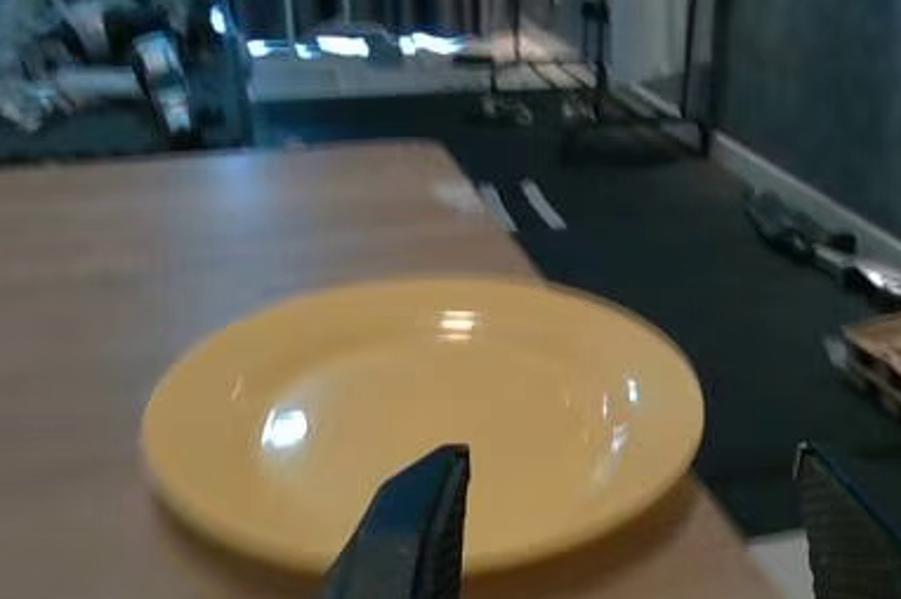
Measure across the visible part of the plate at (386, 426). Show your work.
Real span ≈ 21.4 cm
Edges: (142, 426), (704, 426)
Span in the image = 704 - 142 = 562 px
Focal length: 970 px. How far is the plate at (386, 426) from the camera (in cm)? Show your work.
Distance = focal length × real span / span in the image = 970 × 21.4 / 562 = 36.9 cm
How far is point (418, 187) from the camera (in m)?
0.66
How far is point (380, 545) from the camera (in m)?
0.08
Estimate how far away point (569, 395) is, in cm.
39.7
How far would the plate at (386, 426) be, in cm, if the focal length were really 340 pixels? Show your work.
Distance = focal length × real span / span in the image = 340 × 21.4 / 562 = 12.9 cm
